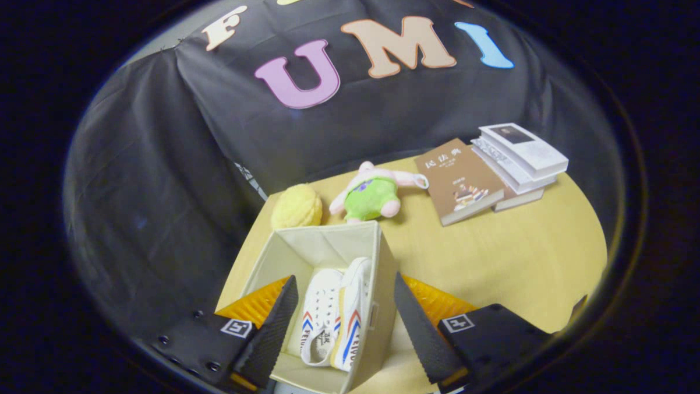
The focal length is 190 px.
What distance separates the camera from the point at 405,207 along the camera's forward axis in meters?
0.484

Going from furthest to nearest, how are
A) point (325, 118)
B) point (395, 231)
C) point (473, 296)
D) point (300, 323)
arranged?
point (325, 118) > point (395, 231) > point (300, 323) > point (473, 296)

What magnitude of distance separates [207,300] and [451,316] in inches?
32.41

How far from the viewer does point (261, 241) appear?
0.598 meters

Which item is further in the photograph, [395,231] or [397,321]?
[395,231]

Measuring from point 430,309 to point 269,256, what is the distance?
29.1cm

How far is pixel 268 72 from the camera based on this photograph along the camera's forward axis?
54.2cm

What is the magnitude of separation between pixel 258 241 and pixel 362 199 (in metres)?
0.427

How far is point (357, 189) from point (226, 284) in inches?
23.69

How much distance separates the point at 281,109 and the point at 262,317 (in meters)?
0.789

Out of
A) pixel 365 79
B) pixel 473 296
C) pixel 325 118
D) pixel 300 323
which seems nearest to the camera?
pixel 473 296

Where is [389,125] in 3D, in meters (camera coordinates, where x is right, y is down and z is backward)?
(0.153, -0.320, -0.687)

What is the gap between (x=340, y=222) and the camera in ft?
1.730

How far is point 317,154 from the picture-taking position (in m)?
0.792

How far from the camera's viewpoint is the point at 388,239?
1.406 feet

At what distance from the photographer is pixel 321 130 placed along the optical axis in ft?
2.362

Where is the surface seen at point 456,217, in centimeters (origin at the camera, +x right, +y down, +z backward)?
(23.5, 4.8, -37.3)

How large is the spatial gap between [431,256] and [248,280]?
0.351 metres

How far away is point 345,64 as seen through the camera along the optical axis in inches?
20.75

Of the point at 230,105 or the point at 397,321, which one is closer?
the point at 397,321

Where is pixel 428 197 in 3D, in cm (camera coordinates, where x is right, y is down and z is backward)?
(20.9, 0.1, -47.7)

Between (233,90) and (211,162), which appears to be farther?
(211,162)

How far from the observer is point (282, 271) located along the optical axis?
31.8 cm
